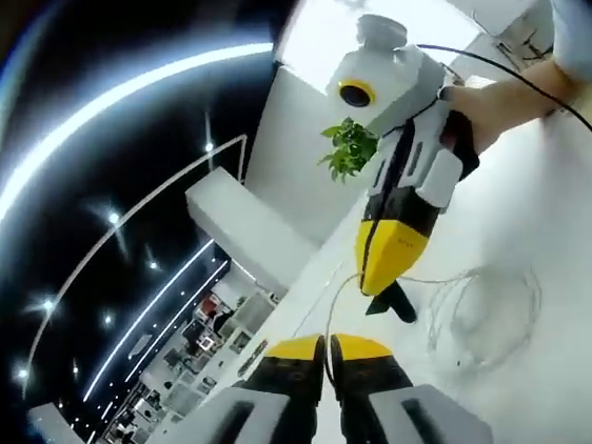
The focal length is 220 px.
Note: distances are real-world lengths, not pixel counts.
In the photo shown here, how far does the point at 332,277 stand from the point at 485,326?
416 mm

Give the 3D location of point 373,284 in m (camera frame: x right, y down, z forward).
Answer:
(0.045, 0.037, 0.120)

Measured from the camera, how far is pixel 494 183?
0.171 meters

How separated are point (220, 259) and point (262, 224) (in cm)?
227.9

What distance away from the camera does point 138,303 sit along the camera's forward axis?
122.72 inches

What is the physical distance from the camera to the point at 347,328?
25.4 centimetres

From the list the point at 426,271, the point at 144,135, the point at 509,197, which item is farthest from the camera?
the point at 144,135

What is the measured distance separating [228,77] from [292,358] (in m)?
2.523

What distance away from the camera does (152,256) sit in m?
2.911

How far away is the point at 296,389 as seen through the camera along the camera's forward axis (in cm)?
5.9

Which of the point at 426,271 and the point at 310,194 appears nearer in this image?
the point at 426,271

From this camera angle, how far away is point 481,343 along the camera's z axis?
82 mm

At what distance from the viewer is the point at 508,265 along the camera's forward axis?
0.328 ft

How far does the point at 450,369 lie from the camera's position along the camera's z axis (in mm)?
88

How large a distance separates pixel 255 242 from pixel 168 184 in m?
1.262

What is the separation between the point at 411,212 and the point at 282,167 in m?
2.978

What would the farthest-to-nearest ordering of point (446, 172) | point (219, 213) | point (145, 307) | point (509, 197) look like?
1. point (145, 307)
2. point (219, 213)
3. point (509, 197)
4. point (446, 172)

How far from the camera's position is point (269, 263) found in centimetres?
246.1

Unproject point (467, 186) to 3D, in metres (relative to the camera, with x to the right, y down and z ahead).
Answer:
(0.225, -0.051, 0.229)

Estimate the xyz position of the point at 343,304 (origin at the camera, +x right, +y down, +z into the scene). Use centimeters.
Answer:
(7.3, 12.9, 32.3)

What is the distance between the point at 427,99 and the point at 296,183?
115.60 inches

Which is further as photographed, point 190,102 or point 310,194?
point 310,194
